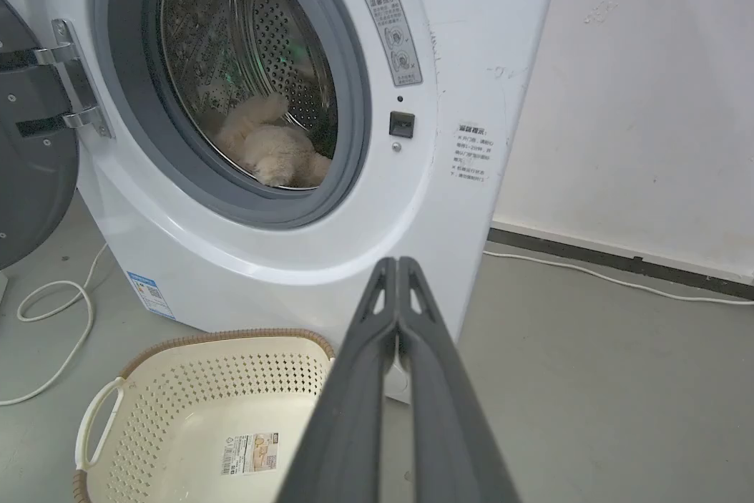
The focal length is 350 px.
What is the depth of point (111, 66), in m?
0.412
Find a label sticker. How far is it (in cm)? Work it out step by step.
Location: (249, 453)
Edge pixels: (222, 453), (277, 453)
Apparent span = 277 - 222 = 55 px
True span ~ 8.9 cm
Distance = focal length * true span / apparent span = 350 * 8.9 / 55 = 56.6 cm
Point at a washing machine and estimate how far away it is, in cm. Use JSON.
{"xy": [93, 83], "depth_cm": 43.8}
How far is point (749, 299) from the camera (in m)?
0.804
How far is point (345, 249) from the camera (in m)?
0.461
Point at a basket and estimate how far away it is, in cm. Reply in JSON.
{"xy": [217, 391], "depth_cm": 61.6}
